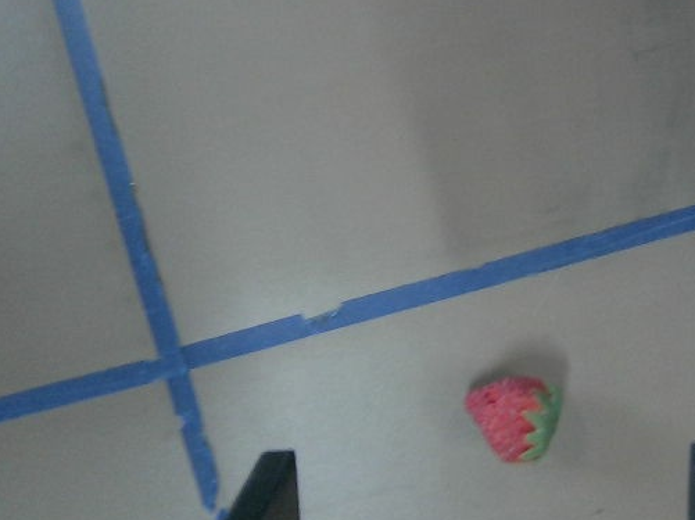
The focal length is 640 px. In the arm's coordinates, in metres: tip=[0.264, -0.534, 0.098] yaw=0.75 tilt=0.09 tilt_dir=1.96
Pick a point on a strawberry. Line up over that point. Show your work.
Strawberry: pixel (513, 411)
Going straight down, the gripper lands at: (465, 367)
Gap right in the image ≈ 0.016 m
Gap up in the image ≈ -0.011 m
Image right, in the arm's axes = (cos(yaw), sin(yaw)) = (cos(0.75), sin(0.75)) = (0.732, 0.682)
Image up, in the arm's axes = (-sin(yaw), cos(yaw)) = (-0.682, 0.732)
Move = gap right · image right + gap up · image up = 0.016 · (0.732, 0.682) + (-0.011) · (-0.682, 0.732) = (0.019, 0.003) m
New position = tip + move = (0.264, -0.534) + (0.019, 0.003) = (0.283, -0.531) m
Distance to move = √(0.019² + 0.003²) = 0.019 m
Lined up to begin with (within 0.02 m)? 0.019 < 0.02, so yes
